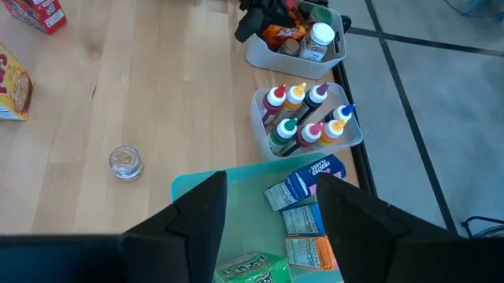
The orange packet seen at [310, 255] is positioned to the gripper's right.
The distance from the camera to the green tray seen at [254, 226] is 41.3 cm.
The end effector points straight at the green tray after shifting 0.5 cm left and 22.1 cm down.
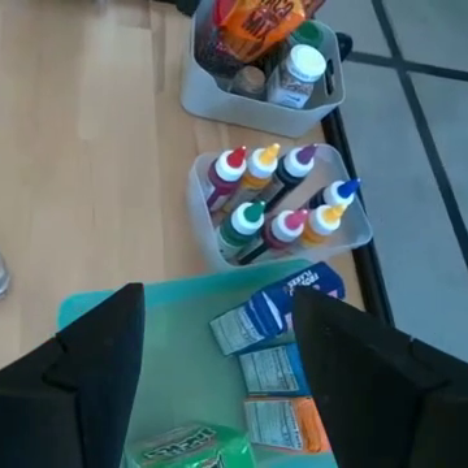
The orange packet seen at [285, 427] is positioned to the gripper's right.
The distance from the camera to the green tray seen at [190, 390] is 40.9 cm.
The end effector points straight at the green tray after shifting 0.5 cm left and 23.3 cm down.
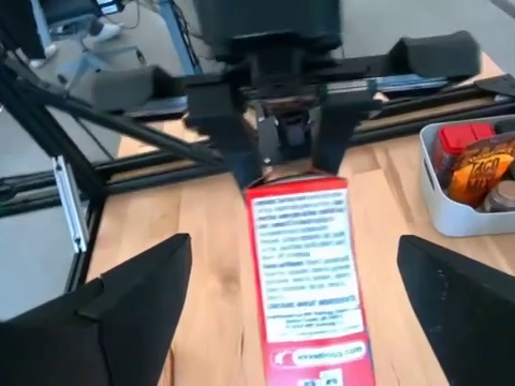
The distance from the camera to the red carton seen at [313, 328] is 12.6 cm.
The end effector points straight at the red carton after shifting 0.7 cm right and 3.5 cm down.
